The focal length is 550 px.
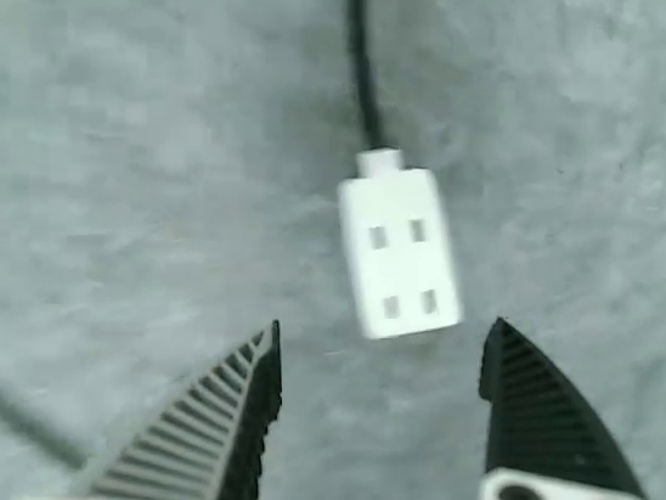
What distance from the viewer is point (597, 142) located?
17.8 centimetres

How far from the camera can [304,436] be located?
0.195 metres

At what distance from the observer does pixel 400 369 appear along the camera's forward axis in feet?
0.628

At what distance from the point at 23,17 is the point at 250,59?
0.071 meters

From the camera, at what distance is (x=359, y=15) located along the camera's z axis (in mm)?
170

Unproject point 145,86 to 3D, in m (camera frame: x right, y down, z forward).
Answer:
(-0.060, -0.052, 0.174)

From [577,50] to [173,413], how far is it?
159 mm

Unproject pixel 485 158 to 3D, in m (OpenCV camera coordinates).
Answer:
(0.050, -0.030, 0.179)

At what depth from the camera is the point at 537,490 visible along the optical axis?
0.074m

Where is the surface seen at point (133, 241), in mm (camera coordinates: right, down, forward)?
(-66, -3, 183)

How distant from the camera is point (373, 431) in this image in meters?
0.195

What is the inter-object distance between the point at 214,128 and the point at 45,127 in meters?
0.054

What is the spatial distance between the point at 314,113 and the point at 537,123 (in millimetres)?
73

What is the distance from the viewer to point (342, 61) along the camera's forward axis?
0.173 meters

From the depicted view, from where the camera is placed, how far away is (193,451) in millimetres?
86

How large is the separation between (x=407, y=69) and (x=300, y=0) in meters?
0.040

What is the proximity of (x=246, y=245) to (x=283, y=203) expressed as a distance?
0.019m

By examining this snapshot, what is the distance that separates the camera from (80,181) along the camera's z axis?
0.589ft
